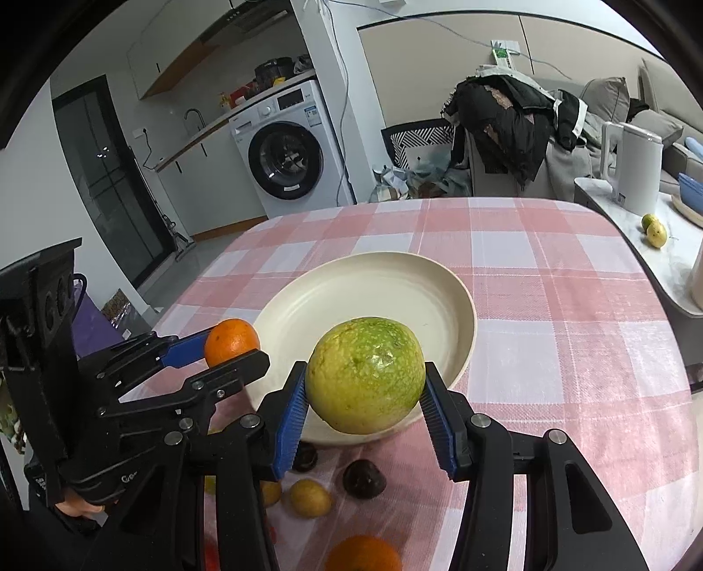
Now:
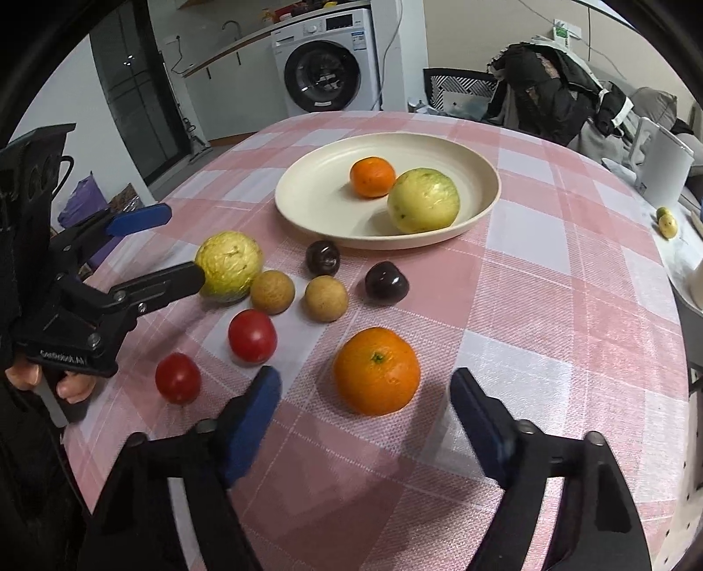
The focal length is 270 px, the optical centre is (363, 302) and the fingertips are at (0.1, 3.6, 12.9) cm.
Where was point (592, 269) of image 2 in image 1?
[588, 380]
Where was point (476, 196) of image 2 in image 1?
[453, 331]
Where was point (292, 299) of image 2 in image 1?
[281, 496]
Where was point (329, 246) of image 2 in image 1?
[305, 446]
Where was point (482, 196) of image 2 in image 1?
[458, 331]
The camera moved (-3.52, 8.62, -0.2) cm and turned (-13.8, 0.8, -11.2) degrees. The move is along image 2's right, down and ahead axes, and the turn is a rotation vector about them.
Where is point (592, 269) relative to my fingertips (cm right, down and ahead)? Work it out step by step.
Same point in image 1: (588, 380)
Lens distortion: too large to triangulate
Depth ≈ 17.2 cm
Right of the camera ≈ 20.3 cm
Down from the camera ≈ -2.9 cm
From the fingertips = (right, down, depth) - fingertips = (20.3, -2.9, 17.2) - (0.1, 3.6, 12.9) = (20.2, -6.5, 4.3) cm
Between the fingers? no
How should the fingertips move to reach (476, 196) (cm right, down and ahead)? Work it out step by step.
Same point in image 1: (453, 331)
Lens distortion: too large to triangulate
Depth ≈ 22.6 cm
Right of the camera ≈ 10.8 cm
Down from the camera ≈ -10.2 cm
From the fingertips = (right, down, depth) - fingertips = (10.8, -10.2, 22.6) - (0.1, 3.6, 12.9) = (10.7, -13.8, 9.7) cm
Between the fingers? no
